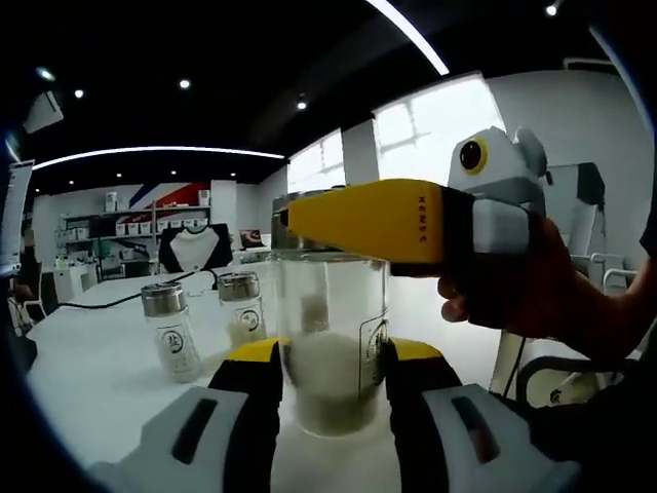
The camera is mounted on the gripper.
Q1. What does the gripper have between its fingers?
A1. It has a clear jar with a metallic lid, partly filled with something white.

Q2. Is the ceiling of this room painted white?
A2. No, it's black.

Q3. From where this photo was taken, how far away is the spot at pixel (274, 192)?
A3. About 4.72m from the camera.

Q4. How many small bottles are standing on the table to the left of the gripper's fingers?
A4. Two.

